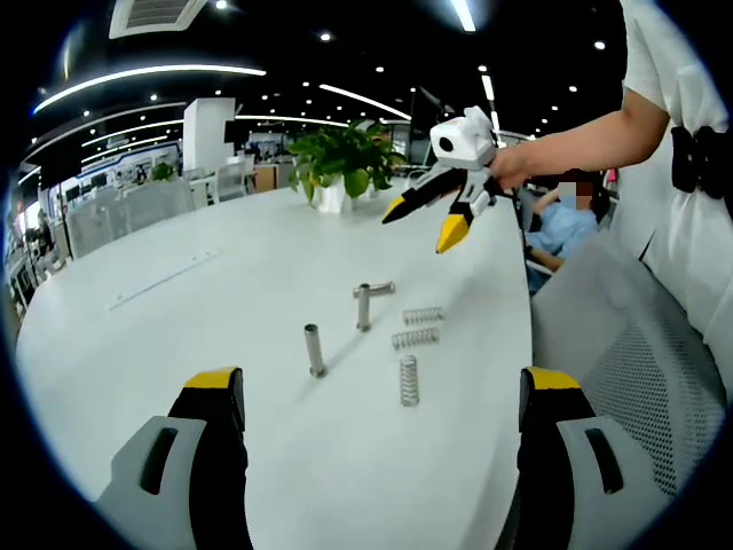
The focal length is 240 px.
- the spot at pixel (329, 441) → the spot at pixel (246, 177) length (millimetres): 3455
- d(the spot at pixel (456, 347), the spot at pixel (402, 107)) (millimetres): 6541
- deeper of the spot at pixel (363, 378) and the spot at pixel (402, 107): spot at pixel (402, 107)
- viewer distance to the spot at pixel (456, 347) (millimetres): 259
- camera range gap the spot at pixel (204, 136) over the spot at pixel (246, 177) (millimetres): 1003
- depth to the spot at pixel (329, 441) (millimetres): 153
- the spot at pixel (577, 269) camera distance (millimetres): 261
